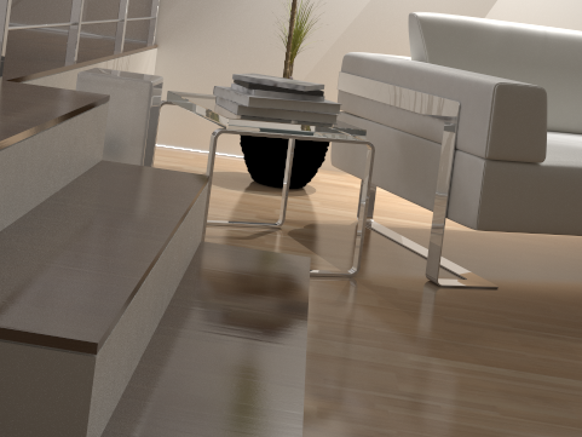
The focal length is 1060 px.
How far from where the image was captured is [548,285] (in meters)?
3.21

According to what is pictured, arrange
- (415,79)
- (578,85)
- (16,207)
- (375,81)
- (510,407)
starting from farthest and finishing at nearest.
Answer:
(578,85) → (375,81) → (415,79) → (510,407) → (16,207)

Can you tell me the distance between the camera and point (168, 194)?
2.15 meters

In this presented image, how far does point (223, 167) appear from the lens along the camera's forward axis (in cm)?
442

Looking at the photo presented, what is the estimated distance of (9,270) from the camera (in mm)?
1475

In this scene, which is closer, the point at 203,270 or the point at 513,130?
the point at 203,270

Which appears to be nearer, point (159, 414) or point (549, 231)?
point (159, 414)

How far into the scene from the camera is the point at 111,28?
4.64m

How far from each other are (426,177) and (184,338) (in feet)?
4.65

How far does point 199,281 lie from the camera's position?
213 centimetres

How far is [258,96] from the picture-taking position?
2828 millimetres

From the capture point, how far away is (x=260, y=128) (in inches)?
108

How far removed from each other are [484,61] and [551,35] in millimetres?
303

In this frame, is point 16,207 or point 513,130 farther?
point 513,130

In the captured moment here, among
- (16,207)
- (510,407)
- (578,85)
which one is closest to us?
(16,207)

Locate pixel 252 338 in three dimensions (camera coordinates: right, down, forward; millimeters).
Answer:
(-67, 195, 1844)

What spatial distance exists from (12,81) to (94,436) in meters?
1.34

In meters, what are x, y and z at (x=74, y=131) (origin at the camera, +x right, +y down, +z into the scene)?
(-0.43, -0.17, 2.09)

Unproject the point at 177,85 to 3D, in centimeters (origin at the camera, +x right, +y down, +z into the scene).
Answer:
(-50, -58, 469)

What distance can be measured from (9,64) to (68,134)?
2.82ft

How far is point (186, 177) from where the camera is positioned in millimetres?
2368

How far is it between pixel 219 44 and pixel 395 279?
6.45ft

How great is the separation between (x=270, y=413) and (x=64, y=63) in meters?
1.79
